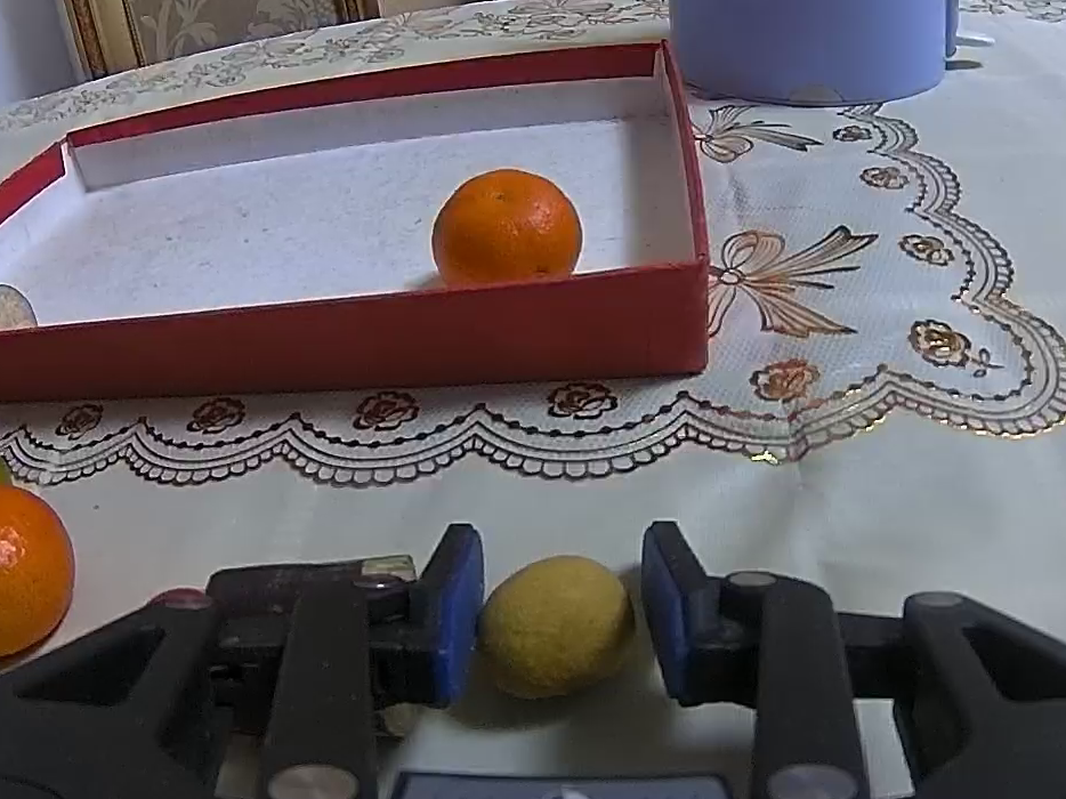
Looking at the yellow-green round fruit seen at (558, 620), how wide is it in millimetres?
25 millimeters.

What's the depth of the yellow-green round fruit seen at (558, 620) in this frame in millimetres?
127 millimeters.

